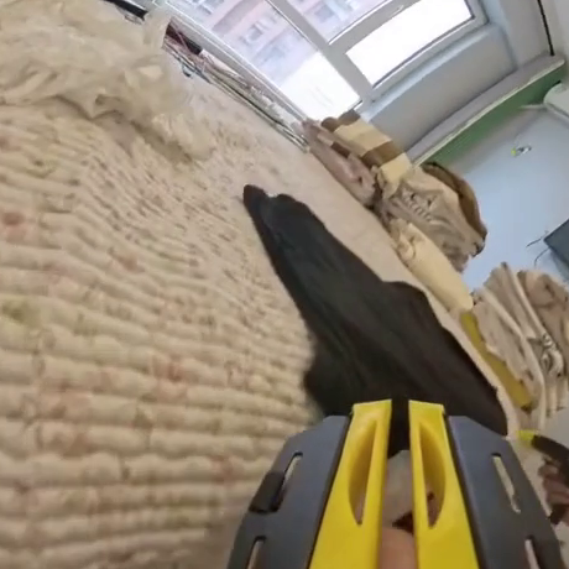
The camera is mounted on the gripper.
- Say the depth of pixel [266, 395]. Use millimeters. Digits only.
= 171
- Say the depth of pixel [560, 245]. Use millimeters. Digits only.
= 2133
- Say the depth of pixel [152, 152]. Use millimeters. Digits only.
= 265
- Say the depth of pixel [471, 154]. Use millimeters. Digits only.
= 3023
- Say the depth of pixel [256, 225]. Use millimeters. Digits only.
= 327
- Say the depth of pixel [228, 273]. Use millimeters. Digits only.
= 223
